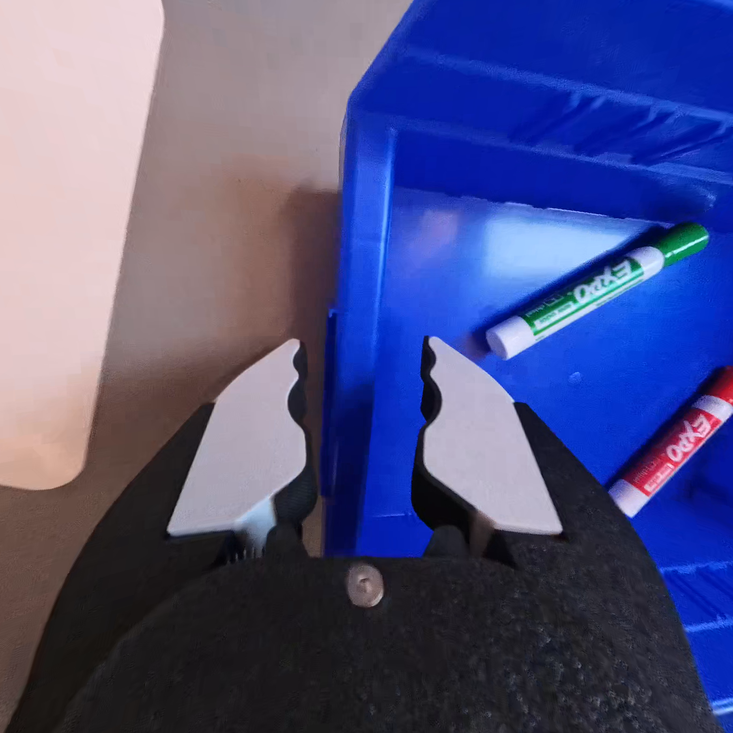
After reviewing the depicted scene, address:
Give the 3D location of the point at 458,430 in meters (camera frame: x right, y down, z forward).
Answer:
(0.024, 0.017, 0.083)

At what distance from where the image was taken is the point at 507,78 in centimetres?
7.9

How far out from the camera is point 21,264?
5.16 inches

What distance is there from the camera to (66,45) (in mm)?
115

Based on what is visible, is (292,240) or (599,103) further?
(292,240)

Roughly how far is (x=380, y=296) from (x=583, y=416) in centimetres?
17.0

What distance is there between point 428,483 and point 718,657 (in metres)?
0.185

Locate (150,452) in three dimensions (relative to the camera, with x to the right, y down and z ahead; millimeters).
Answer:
(-110, 44, 163)

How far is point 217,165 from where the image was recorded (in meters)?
0.133

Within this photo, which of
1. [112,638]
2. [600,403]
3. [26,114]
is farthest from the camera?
[600,403]

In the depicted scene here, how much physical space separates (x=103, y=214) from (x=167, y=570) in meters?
0.145

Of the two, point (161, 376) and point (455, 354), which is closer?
point (455, 354)

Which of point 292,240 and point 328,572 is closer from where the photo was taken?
point 328,572

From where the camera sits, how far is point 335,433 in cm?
12.0

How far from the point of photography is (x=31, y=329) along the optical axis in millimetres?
138

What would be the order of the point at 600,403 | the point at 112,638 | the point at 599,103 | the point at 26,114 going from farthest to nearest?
the point at 600,403 → the point at 26,114 → the point at 599,103 → the point at 112,638

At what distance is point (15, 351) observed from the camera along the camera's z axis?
0.139 m

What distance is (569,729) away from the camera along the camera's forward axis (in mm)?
38

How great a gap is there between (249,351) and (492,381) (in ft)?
0.373

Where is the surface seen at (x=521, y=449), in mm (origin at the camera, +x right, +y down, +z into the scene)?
(38, 20, 77)

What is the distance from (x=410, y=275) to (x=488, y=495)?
0.117 metres

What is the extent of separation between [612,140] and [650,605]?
5.04 inches

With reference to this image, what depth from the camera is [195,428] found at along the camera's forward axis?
84 mm
